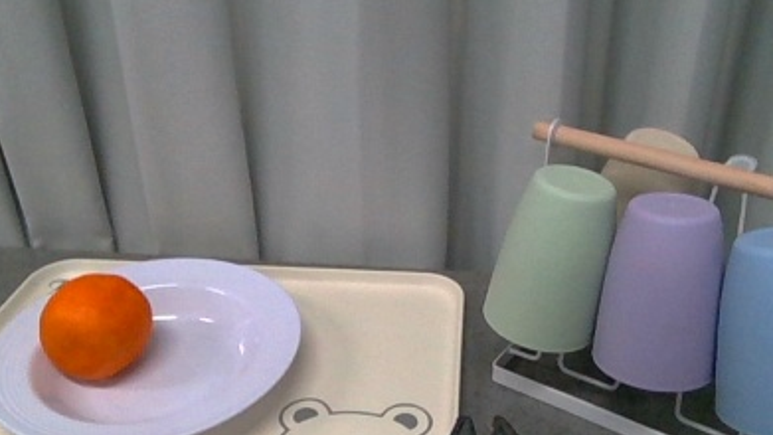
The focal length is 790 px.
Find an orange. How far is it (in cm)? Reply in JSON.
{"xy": [99, 319], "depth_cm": 54.8}
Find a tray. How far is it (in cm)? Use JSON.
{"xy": [370, 386], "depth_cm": 57.6}
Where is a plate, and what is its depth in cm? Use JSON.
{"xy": [226, 323], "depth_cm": 62.9}
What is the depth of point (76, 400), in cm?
56.3
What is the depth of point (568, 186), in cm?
48.8
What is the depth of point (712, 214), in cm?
45.5
